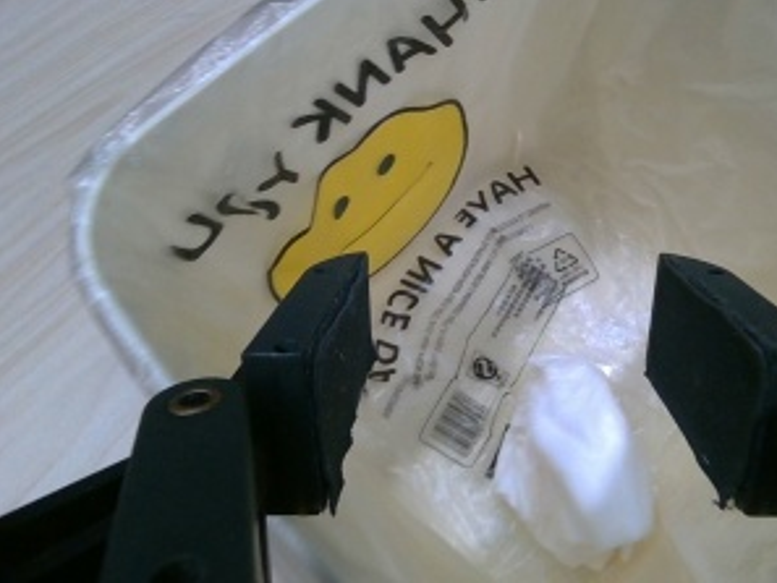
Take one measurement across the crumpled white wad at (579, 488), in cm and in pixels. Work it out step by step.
True span ≈ 6.4 cm
Endpoints: (526, 385), (611, 550)
Apparent span = √((611 − 526)² + (550 − 385)²) = 186 px
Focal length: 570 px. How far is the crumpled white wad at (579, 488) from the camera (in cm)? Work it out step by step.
Distance from the camera = focal length × true span / apparent span = 570 × 6.4 / 186 = 19.6 cm
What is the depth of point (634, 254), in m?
0.246
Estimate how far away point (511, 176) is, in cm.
25.8
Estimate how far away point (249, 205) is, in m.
0.146
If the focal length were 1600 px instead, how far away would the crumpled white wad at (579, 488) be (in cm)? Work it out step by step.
Distance from the camera = focal length × true span / apparent span = 1600 × 6.4 / 186 = 55.1 cm
